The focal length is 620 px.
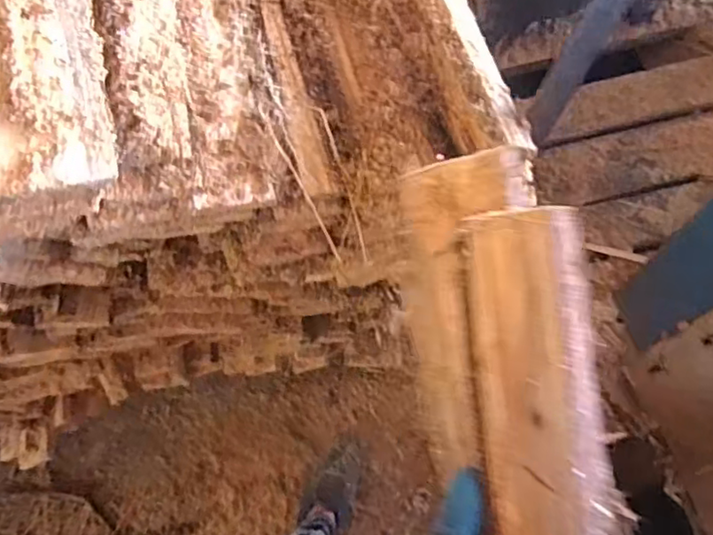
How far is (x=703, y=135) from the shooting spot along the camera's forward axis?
1431 mm

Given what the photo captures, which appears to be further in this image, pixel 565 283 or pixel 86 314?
pixel 86 314

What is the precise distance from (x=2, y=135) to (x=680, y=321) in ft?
2.89

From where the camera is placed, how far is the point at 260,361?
109.2 centimetres

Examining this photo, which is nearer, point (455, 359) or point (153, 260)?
point (455, 359)

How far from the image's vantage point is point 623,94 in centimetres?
147.3

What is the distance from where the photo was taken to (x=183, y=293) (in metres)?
0.67

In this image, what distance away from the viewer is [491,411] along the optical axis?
0.37m

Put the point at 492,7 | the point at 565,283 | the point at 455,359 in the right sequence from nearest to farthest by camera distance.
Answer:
the point at 565,283, the point at 455,359, the point at 492,7

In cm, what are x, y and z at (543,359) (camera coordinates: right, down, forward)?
(10.6, 4.9, 36.4)

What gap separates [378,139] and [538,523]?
1.122 feet

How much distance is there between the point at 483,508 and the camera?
372mm

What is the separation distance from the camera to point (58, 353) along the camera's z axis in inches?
33.08

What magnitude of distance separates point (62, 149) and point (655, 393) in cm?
101.6

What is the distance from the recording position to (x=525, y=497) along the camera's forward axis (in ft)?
1.19

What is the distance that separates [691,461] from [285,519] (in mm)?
710

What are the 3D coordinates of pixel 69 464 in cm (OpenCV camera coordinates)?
(-57.1, 38.0, 131.2)

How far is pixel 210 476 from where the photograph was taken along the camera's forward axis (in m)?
1.27

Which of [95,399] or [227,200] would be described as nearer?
[227,200]

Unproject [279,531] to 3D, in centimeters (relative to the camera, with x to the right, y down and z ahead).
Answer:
(-14.1, 47.4, 122.7)

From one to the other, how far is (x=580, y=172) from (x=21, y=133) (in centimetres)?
122.3

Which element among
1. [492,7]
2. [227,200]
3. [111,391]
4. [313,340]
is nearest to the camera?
[227,200]

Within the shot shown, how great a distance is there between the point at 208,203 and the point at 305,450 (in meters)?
0.83
